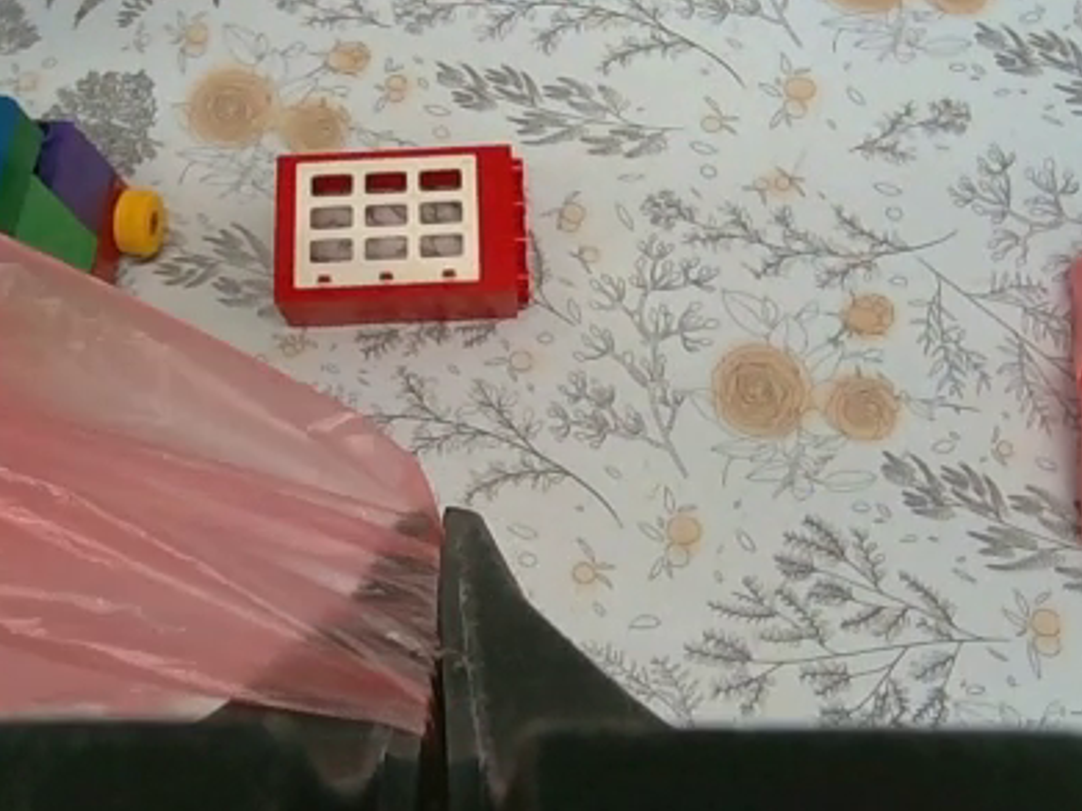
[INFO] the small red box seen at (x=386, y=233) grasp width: 67 mm
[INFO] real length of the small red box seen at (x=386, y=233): 99 mm
